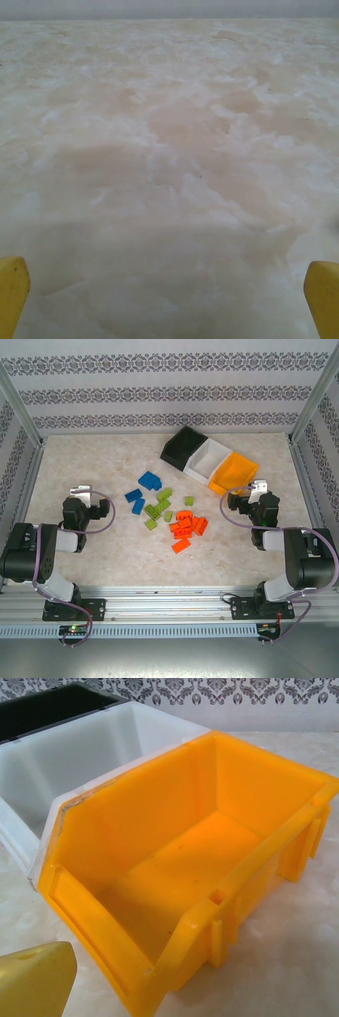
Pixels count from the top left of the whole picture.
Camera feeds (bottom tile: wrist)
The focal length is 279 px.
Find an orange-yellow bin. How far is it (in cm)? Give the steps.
Position in the image: (90, 840)
Edges: (74, 935), (300, 764)
Apparent size = √((300 - 74)² + (935 - 764)²) = 283 px
Real size ≈ 18.9 cm
Distance from the camera = focal length · real size / apparent size = 279 · 18.9 / 283 = 18.6 cm
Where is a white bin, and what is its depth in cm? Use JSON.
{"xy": [69, 755], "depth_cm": 25.7}
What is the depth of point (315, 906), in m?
0.207
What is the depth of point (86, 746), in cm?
26.4
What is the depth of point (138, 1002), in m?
0.133
